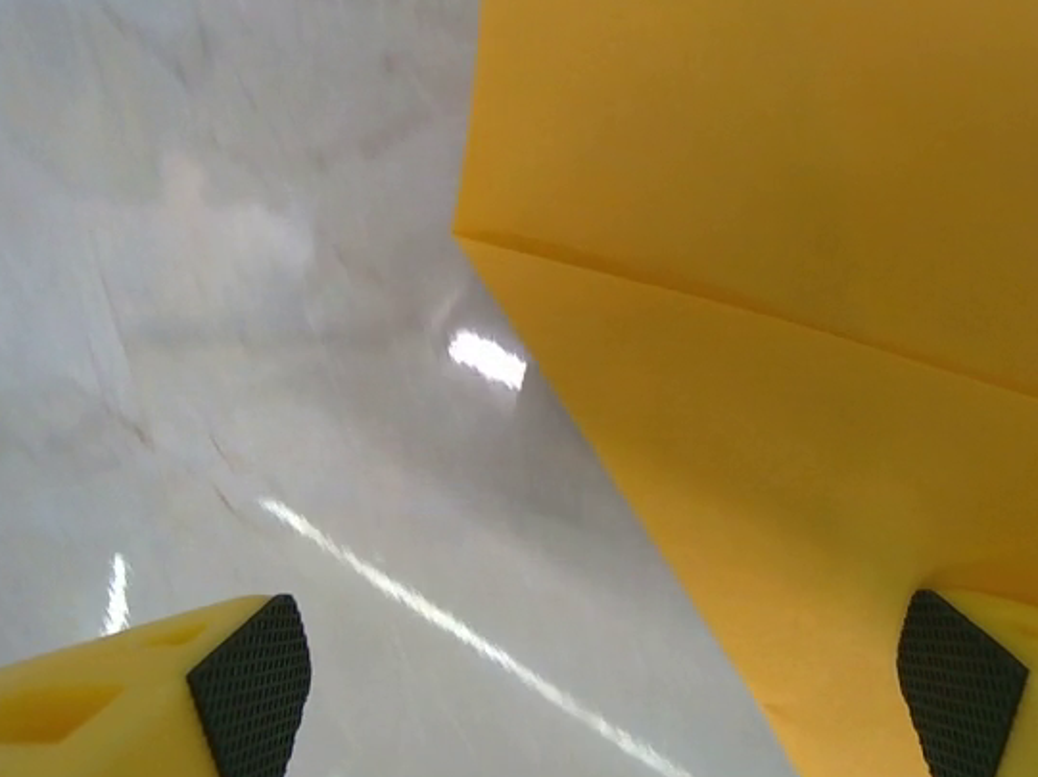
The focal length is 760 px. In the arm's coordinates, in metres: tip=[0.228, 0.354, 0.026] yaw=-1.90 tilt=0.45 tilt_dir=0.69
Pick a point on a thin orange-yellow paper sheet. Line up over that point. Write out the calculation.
Thin orange-yellow paper sheet: at (837, 202)
Going straight down, the gripper lands at: (645, 570)
Gap right in the image ≈ 0.024 m
Gap up in the image ≈ 0.051 m
Image right, in the arm's axes = (cos(yaw), sin(yaw)) = (cos(-1.90), sin(-1.90)) = (-0.323, -0.946)
Image up, in the arm's axes = (-sin(yaw), cos(yaw)) = (0.946, -0.323)
Move = gap right * image right + gap up * image up = 0.024 * (-0.323, -0.946) + 0.051 * (0.946, -0.323) = (0.040, -0.039) m
New position = tip + move = (0.228, 0.354) + (0.040, -0.039) = (0.268, 0.315) m
Length of the move = sqrt(0.040^2 + (-0.039)^2) = 0.056 m
Lined up before moving (within 0.02 m)? 0.056 >= 0.02, so no
